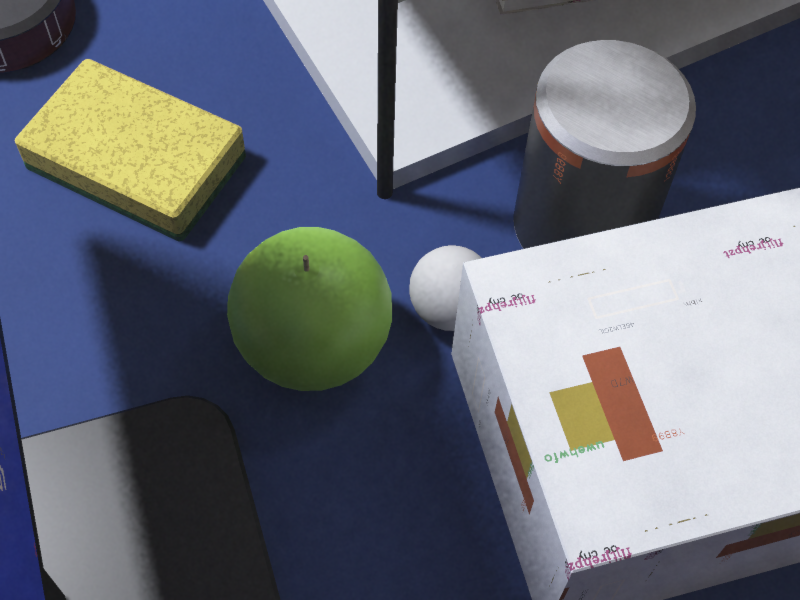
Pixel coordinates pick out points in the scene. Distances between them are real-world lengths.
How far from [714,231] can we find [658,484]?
5.00 inches

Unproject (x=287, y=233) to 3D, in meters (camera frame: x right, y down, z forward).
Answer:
(-0.053, -0.031, 0.561)

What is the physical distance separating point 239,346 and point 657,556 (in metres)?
0.213

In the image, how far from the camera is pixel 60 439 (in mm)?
565

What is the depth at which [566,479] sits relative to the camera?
0.475 metres

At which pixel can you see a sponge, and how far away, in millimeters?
(132, 148), 632 millimeters

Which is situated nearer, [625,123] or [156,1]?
[625,123]

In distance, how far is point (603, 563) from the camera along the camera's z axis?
45.9 cm

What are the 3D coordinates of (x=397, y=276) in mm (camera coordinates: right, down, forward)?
(-1, -12, 626)

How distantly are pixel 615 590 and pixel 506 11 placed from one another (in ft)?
1.155

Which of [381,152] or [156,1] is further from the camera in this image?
[156,1]

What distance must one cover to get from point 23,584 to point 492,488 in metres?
0.244

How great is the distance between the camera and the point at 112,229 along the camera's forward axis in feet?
2.088

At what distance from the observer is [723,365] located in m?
0.502

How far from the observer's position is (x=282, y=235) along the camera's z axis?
0.560 metres

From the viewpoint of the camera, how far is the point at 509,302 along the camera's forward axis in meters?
0.515

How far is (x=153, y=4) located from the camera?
0.718 metres
